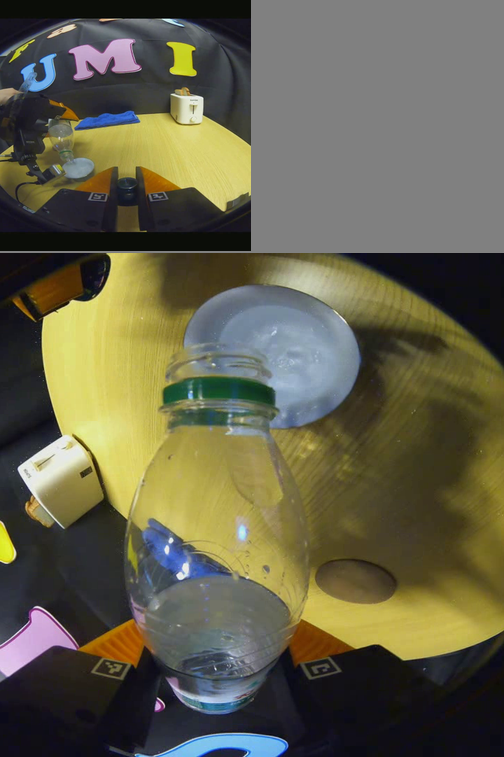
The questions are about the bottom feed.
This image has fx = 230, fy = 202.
For pixel (394, 435) and pixel (176, 578), which is farther from the camera?
Answer: pixel (394, 435)
Estimate depth: the bottle at pixel (217, 547). Roughly is fine.
Answer: 0.07 m
is pixel (247, 556) closer than 0.1 m to the camera
Write 1 for yes and 0 for no.
Answer: 1
Please report the distance between the lens and pixel (201, 643). Roughly is fine.
Answer: 0.07 m
Looking at this photo, what's the depth of pixel (208, 494)? Roughly is fine.
Answer: 0.07 m
